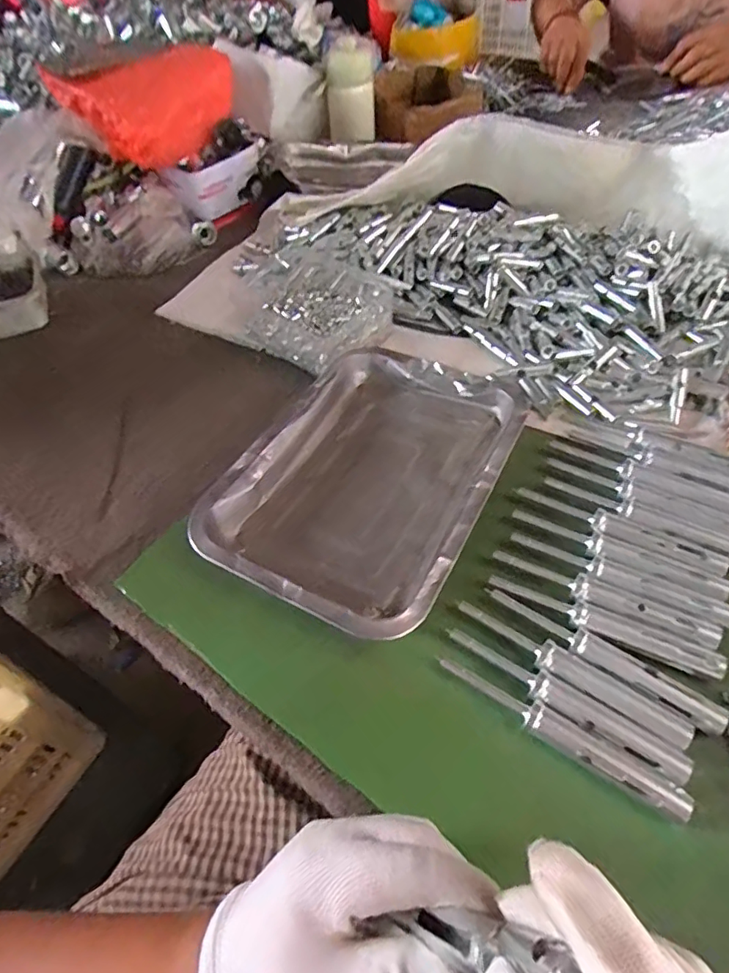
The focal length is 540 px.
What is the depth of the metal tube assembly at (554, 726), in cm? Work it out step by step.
Endpoints: (440, 658), (694, 809)
Physical span ≈ 16.9 cm
Span in the image = √((694 - 440)² + (809 - 658)²) = 295 px
Depth = focal length · physical span / span in the image = 540 · 16.9 / 295 = 30.9 cm
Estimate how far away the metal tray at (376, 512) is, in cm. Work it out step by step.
Endpoints: (421, 360), (293, 606)
Physical span ≈ 22.1 cm
Span in the image = √((421 - 293)² + (606 - 360)²) = 277 px
Depth = focal length · physical span / span in the image = 540 · 22.1 / 277 = 43.1 cm
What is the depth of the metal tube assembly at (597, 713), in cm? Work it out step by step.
Endpoints: (526, 682), (692, 762)
Physical span ≈ 10.8 cm
Span in the image = √((692 - 526)² + (762 - 682)²) = 184 px
Depth = focal length · physical span / span in the image = 540 · 10.8 / 184 = 31.7 cm
